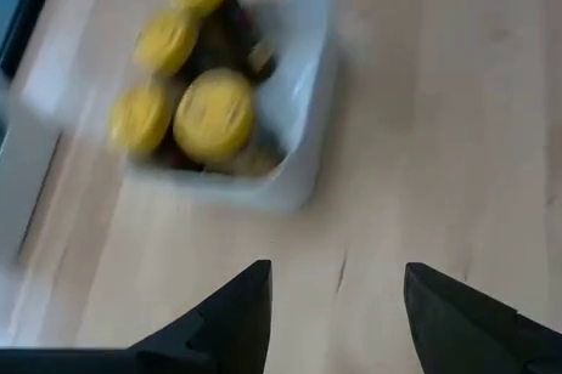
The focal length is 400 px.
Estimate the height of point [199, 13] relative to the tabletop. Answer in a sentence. It's 10.1 cm up.
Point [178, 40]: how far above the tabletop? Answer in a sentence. Its height is 11.3 cm.
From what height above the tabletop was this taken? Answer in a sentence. The camera is at 29.8 cm.
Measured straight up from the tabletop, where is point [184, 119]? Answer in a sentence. It's 11.7 cm up.
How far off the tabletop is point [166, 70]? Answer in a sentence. It's 10.3 cm up.
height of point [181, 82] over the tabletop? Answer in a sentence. It's 8.6 cm up.
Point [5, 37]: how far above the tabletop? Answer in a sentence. It's 1.7 cm up.
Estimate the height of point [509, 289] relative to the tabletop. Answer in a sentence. It's 0.0 cm up.
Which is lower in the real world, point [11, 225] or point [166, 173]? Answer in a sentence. It's point [11, 225].
